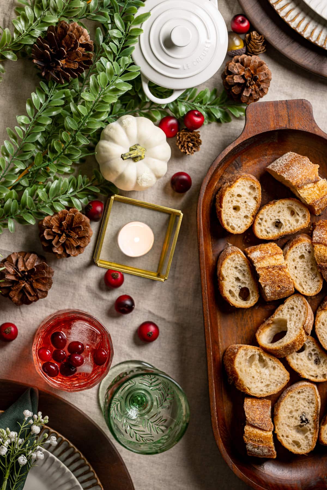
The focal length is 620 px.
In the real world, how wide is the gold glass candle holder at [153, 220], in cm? 8.2
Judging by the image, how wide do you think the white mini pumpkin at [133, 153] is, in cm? 7.5
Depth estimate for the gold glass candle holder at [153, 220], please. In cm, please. 66.0
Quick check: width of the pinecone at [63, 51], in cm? 5.7
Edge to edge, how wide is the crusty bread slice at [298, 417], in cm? 4.6
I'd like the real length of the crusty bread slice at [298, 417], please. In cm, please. 7.6
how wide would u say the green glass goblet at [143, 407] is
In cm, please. 8.0
